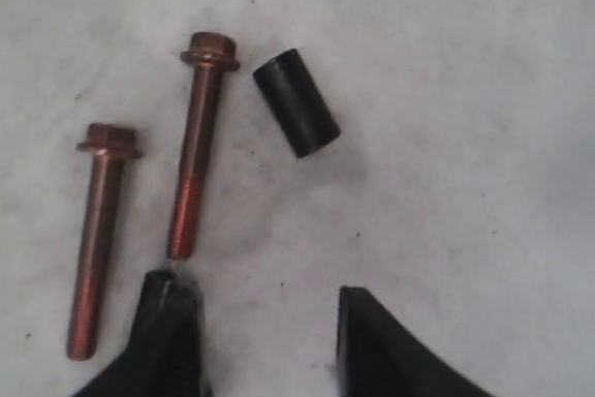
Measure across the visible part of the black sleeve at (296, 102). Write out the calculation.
True size: about 1.7 cm
Edge pixels: (274, 115), (318, 91)
Size in the image = sqrt((318 - 274)^2 + (115 - 91)^2) = 50 px
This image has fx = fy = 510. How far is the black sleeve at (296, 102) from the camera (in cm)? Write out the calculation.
Depth = focal length * true size / size in the image = 510 * 1.7 / 50 = 17.3 cm
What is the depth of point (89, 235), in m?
0.161
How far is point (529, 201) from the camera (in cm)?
20.0
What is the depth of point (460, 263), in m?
0.194
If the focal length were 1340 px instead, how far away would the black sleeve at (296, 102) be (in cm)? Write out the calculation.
Depth = focal length * true size / size in the image = 1340 * 1.7 / 50 = 45.6 cm
